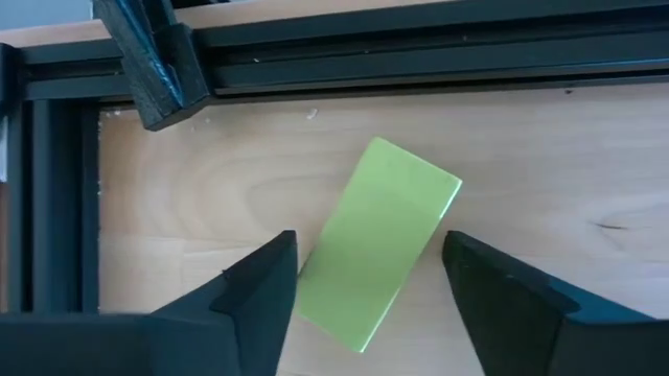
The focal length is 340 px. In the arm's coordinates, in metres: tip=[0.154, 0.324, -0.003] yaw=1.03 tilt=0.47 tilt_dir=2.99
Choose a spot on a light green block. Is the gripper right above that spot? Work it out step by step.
Light green block: at (400, 191)
Where the gripper would land: (368, 250)
Offset right in the image ≈ 0.010 m
Offset up in the image ≈ 0.018 m
Image right, in the arm's axes = (cos(yaw), sin(yaw)) = (cos(1.03), sin(1.03)) = (0.515, 0.857)
Image up, in the arm's axes = (-sin(yaw), cos(yaw)) = (-0.857, 0.515)
Move = offset right × image right + offset up × image up = 0.010 × (0.515, 0.857) + 0.018 × (-0.857, 0.515) = (-0.010, 0.018) m
Goal = tip + move = (0.154, 0.324) + (-0.010, 0.018) = (0.144, 0.342) m
Distance to move = √((-0.010)² + 0.018²) = 0.021 m
Lined up (within 0.02 m)? 0.021 ≥ 0.02, so no
